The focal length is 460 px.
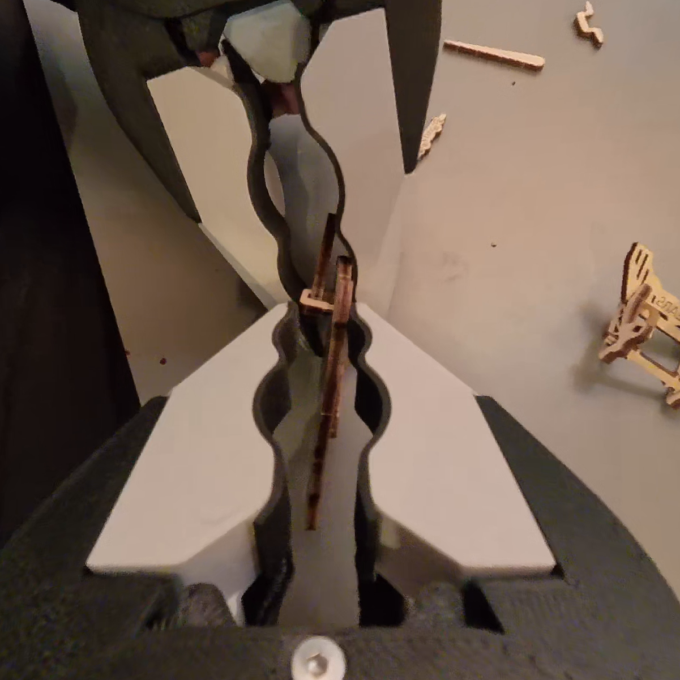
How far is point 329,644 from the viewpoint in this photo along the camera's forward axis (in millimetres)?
51

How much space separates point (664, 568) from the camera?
15.3cm

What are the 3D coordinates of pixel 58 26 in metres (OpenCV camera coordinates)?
(-0.169, -0.187, 0.272)

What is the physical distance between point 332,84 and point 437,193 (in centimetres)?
10.5

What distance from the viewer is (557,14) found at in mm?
264

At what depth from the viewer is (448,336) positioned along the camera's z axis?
0.618 feet

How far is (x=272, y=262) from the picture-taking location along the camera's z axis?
0.15 metres

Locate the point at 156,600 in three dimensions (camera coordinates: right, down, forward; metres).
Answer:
(-0.024, 0.034, 0.057)

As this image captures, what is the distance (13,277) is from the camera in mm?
215

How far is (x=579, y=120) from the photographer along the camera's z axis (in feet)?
0.76

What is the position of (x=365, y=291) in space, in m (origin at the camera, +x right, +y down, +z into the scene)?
(0.008, -0.016, 0.153)

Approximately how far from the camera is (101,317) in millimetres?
207

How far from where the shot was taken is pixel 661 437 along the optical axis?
170mm
